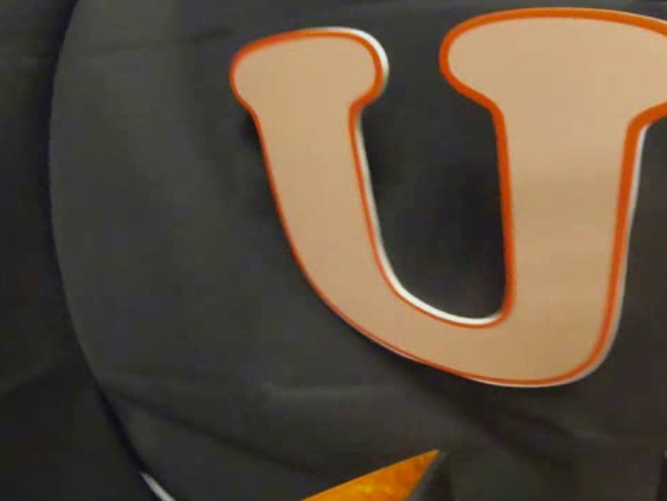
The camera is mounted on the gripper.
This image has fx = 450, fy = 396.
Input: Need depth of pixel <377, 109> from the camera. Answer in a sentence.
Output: The depth of pixel <377, 109> is 0.312 metres.
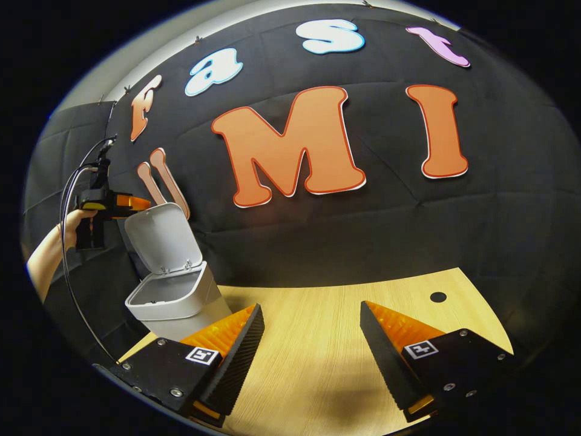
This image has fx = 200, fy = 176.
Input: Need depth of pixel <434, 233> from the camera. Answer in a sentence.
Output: The depth of pixel <434, 233> is 0.479 metres.
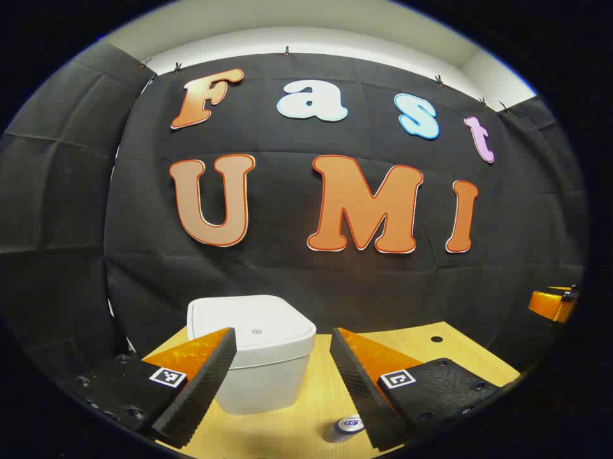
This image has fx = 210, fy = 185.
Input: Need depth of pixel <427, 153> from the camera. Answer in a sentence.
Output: The depth of pixel <427, 153> is 0.625 metres.
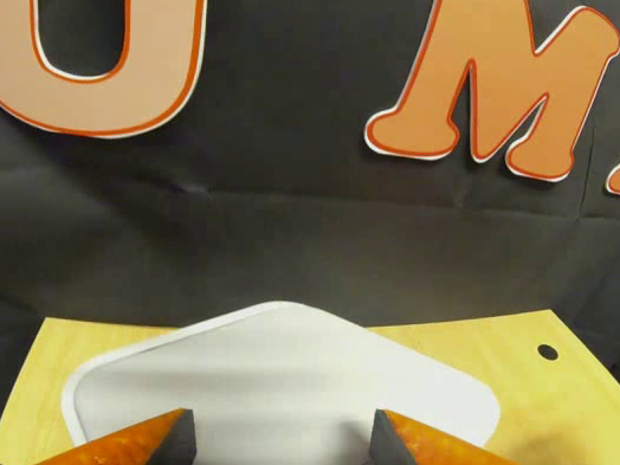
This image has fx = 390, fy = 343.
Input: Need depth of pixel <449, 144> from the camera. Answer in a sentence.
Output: The depth of pixel <449, 144> is 0.437 metres.
